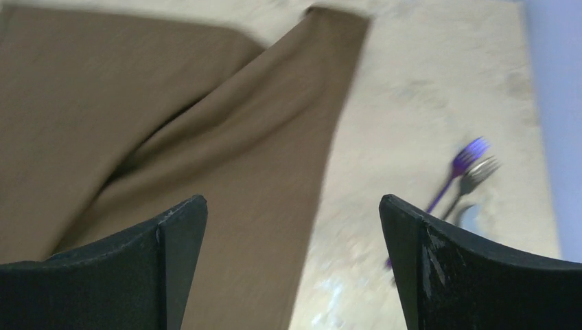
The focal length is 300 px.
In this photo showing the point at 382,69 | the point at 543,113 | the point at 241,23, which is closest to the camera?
the point at 241,23

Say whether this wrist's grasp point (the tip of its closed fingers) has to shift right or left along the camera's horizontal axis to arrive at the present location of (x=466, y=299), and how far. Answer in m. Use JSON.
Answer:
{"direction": "right", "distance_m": 0.045}

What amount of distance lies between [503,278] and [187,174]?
0.297m

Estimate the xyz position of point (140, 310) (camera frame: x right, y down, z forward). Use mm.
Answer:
(-46, 41, 86)

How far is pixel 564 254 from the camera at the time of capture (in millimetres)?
427

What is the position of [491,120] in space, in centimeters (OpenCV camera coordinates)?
(28.1, -7.1, 42.5)

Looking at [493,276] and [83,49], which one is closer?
[493,276]

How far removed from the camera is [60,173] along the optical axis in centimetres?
28.5

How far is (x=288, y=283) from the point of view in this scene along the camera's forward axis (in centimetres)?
32.1

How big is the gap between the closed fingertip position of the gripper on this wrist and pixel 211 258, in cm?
19.4

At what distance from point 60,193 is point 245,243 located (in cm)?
18.3

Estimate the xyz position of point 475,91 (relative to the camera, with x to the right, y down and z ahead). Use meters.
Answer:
(0.259, -0.113, 0.427)

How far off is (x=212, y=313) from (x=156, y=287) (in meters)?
0.231

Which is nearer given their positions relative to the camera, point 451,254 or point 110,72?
point 451,254

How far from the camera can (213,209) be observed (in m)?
0.314

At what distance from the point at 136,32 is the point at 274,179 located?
221 millimetres

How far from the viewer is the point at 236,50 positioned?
0.349m

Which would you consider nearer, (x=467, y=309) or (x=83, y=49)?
(x=467, y=309)

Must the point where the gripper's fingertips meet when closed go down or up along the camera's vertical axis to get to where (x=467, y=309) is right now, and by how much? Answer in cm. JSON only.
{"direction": "down", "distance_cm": 2.0}

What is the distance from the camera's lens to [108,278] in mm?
72

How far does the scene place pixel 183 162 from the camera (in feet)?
1.029

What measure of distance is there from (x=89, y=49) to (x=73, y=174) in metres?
0.132

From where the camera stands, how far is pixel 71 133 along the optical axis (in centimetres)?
29.3

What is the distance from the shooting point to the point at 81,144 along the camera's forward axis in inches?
11.54

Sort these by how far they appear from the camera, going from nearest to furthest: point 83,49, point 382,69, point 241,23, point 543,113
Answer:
point 83,49 < point 241,23 < point 382,69 < point 543,113

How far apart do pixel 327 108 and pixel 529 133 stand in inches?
12.58

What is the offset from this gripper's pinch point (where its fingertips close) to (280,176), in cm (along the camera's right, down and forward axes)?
(-1.7, -0.8, 18.8)
